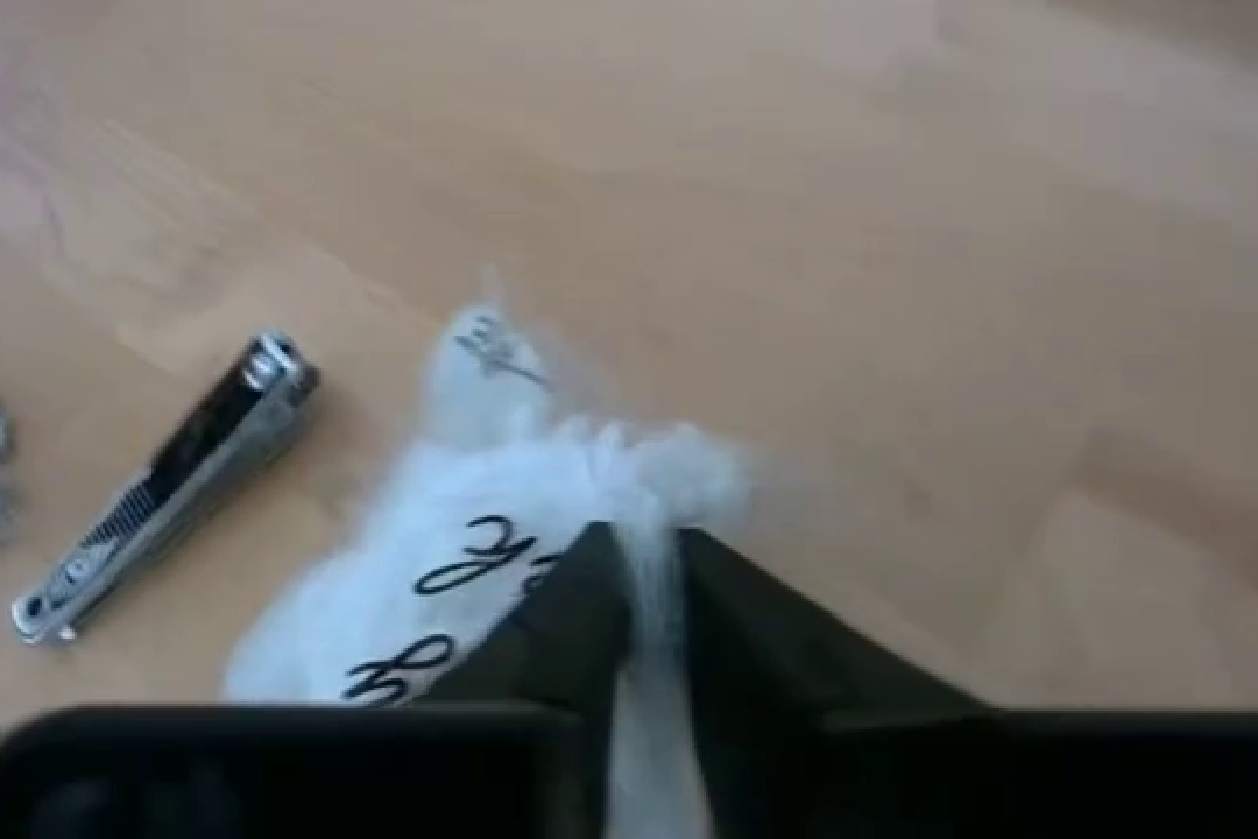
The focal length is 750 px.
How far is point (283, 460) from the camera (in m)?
0.165
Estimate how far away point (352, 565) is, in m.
0.147
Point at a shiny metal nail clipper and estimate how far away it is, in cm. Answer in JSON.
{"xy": [238, 429], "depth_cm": 15.2}
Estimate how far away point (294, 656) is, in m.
0.141
